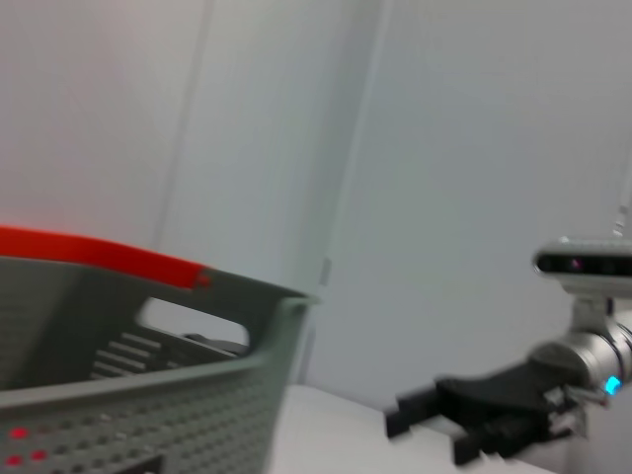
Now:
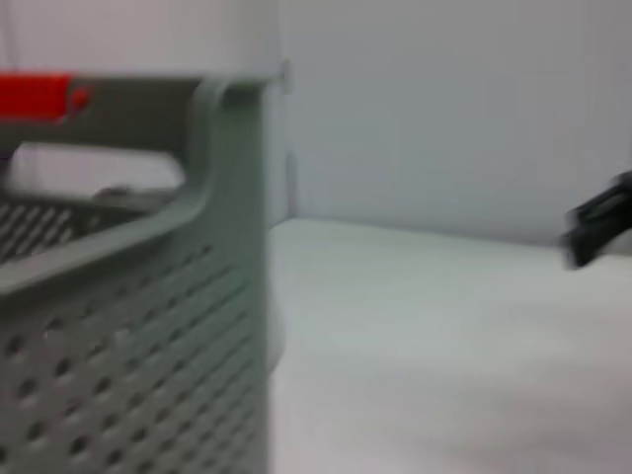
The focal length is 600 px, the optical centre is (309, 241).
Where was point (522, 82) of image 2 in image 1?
[498, 323]
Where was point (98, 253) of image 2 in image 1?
[225, 371]
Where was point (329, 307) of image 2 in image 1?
[312, 458]
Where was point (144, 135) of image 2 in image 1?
[232, 311]
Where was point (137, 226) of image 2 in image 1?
[238, 364]
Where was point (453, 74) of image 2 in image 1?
[448, 304]
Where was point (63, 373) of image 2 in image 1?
[195, 418]
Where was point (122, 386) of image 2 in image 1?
[209, 435]
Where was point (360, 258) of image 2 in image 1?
[347, 428]
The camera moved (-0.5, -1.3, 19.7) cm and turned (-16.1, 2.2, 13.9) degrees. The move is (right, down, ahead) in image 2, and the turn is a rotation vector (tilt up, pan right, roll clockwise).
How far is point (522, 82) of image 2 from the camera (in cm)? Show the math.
Same point in image 1: (498, 323)
Lens distortion: small
Without the rotation = (498, 323) rotated by (16.1, -2.2, -13.9) degrees = (469, 110)
Shift in x = 469 - 522 = -53 px
Pixels from centre = 469 - 309 = 160 px
Depth = (focal length * move right - pixels from centre * move ahead) / shift = (600 * (-0.5) - 160 * 19.7) / (-53) = (-300 - 3152) / (-53) = -3452 / (-53) = 65.1 cm
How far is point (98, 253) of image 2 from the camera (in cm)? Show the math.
Same point in image 1: (225, 371)
Lens distortion: small
Without the rotation = (225, 371) rotated by (16.1, -2.2, -13.9) degrees = (217, 221)
Shift in x = 217 - 98 = 119 px
Pixels from centre = 217 - 309 = -92 px
Depth = (focal length * move right - pixels from centre * move ahead) / shift = (600 * (-0.5) - (-92) * 19.7) / 119 = (-300 - (-1812.4)) / 119 = 1512.4 / 119 = 12.7 cm
